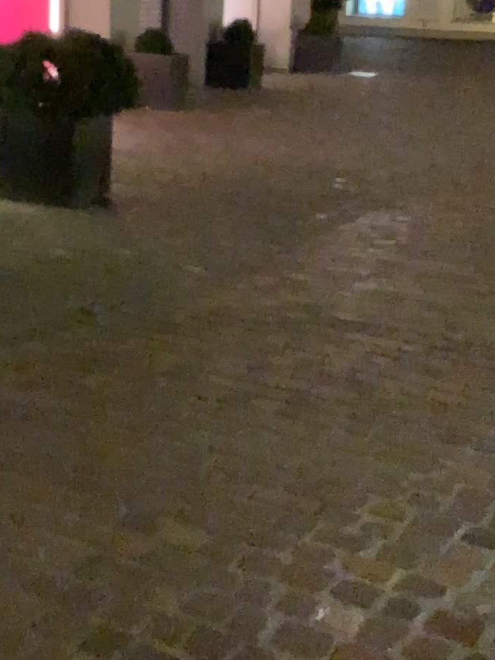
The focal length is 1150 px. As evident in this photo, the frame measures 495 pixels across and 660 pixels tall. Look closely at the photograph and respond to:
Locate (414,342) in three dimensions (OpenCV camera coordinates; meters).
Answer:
(0.62, 0.04, 4.35)

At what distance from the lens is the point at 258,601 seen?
2.57 m

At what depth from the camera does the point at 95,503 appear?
9.77 ft

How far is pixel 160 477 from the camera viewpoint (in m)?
3.15

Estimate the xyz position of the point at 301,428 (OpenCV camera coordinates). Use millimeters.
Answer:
(161, 298, 3530)

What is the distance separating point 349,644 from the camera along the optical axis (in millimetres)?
2444

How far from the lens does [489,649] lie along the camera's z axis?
2.46 m

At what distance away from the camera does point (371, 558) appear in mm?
2797

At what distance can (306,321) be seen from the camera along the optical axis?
4.54m

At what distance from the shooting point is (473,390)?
3.91 meters

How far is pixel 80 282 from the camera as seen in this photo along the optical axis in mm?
4922
